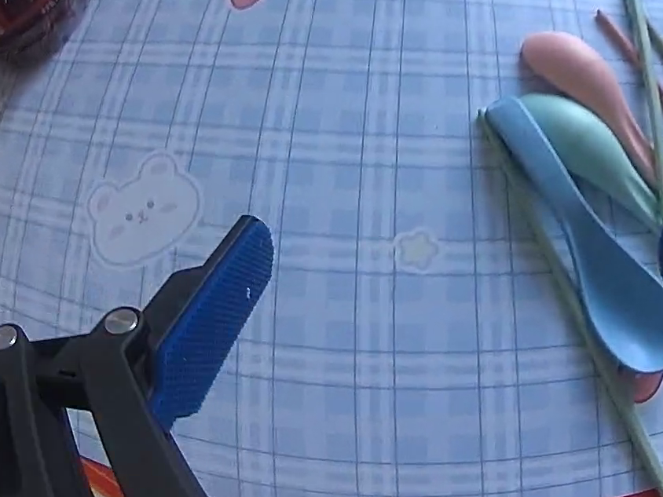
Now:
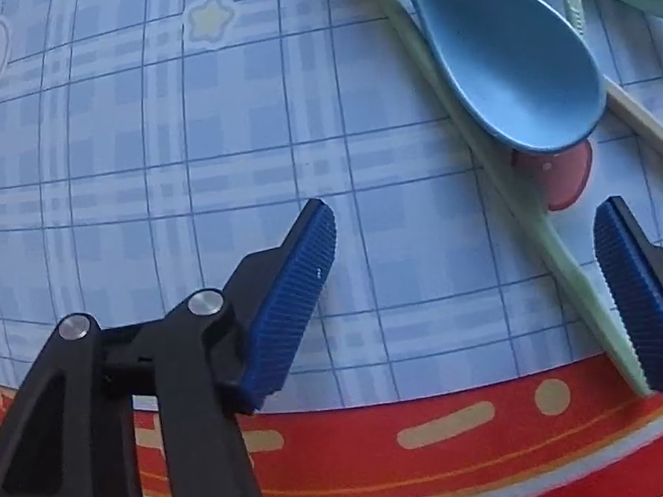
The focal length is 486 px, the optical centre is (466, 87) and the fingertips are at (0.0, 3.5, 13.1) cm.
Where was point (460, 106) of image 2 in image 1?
[594, 337]
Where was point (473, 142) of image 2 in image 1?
[598, 360]
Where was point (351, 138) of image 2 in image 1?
[520, 351]
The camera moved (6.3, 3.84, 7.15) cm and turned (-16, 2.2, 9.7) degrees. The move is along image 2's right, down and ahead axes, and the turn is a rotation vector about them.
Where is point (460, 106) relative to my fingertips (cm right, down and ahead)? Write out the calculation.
Same point in image 1: (594, 337)
Lens distortion: too large to triangulate
Estimated depth ≈ 13.9 cm
Right of the camera = (x − centre x) × depth ÷ focal length = (460 − 466) × 13.9 ÷ 486 = -0.2 cm
Down from the camera = (y − centre y) × depth ÷ focal length = (106 − 87) × 13.9 ÷ 486 = 0.5 cm
From the fingertips = (right, down, depth) − fingertips = (-0.2, 0.5, 13.9) − (0.0, 3.5, 13.1) = (-0.2, -3.0, 0.8) cm
Would the fingertips close on that exact spot? no
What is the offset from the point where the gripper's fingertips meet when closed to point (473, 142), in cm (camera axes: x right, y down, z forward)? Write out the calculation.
Same point in image 1: (598, 360)
Lens distortion: too large to triangulate
Estimated depth ≈ 13.8 cm
Right of the camera = (x − centre x) × depth ÷ focal length = (473 − 466) × 13.8 ÷ 486 = 0.2 cm
Down from the camera = (y − centre y) × depth ÷ focal length = (142 − 87) × 13.8 ÷ 486 = 1.6 cm
From the fingertips = (right, down, depth) − fingertips = (0.2, 1.6, 13.8) − (0.0, 3.5, 13.1) = (0.2, -1.9, 0.7) cm
Would the fingertips close on that exact spot? maybe
